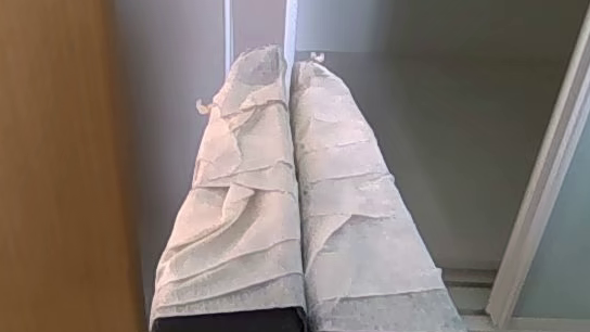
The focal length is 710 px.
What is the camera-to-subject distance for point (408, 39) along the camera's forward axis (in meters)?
1.229

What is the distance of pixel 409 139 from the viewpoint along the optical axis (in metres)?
1.081

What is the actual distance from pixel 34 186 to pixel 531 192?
466 millimetres

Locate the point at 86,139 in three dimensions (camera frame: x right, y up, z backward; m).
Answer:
(-0.134, 0.017, -0.446)

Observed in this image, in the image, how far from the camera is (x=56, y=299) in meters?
0.552

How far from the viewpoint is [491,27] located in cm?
121.9

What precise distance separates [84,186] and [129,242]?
2.57 inches

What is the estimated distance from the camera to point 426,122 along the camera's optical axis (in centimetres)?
111.4

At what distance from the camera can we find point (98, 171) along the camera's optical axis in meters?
0.465

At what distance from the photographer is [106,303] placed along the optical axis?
0.559 m

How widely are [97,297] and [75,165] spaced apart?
0.461 feet

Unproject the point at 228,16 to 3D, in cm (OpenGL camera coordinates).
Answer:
(-5.3, 11.8, -55.3)

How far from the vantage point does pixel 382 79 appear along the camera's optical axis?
1.174 metres

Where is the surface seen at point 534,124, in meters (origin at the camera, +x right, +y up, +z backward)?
(0.358, 0.066, -1.129)

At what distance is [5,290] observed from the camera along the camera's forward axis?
539mm
